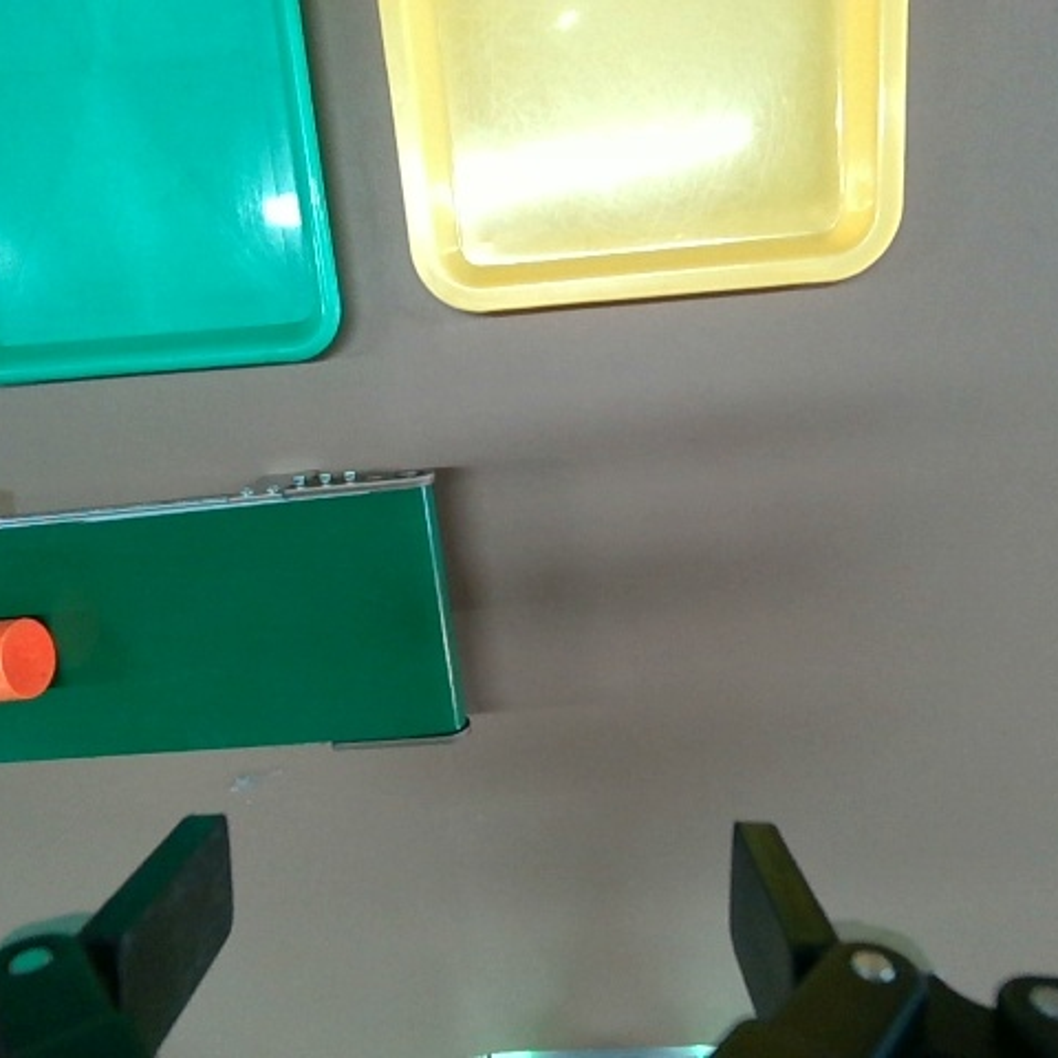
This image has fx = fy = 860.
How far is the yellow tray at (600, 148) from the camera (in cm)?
45.9
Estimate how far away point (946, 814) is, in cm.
57.5
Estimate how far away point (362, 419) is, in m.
0.524
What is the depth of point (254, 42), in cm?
46.7
